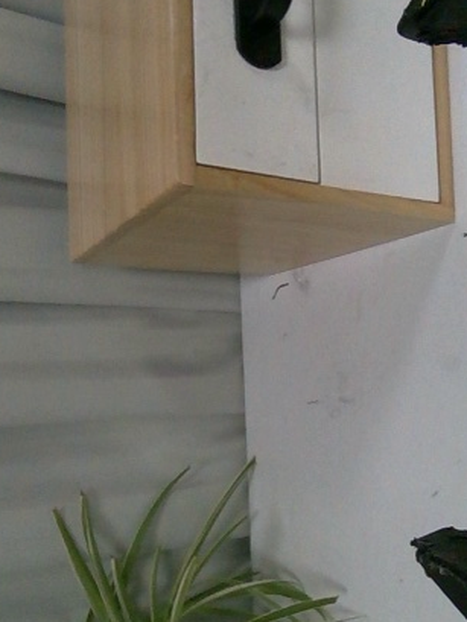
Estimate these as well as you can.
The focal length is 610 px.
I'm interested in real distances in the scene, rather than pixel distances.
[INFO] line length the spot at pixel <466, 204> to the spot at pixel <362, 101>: 0.098 m
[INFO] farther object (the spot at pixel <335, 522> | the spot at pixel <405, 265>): the spot at pixel <335, 522>
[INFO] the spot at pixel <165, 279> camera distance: 0.631 m
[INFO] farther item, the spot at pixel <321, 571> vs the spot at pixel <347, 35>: the spot at pixel <321, 571>
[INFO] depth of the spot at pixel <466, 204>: 0.402 m
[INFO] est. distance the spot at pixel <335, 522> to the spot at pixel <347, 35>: 0.384 m
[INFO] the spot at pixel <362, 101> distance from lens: 0.377 m
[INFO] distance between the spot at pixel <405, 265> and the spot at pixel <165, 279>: 0.266 m
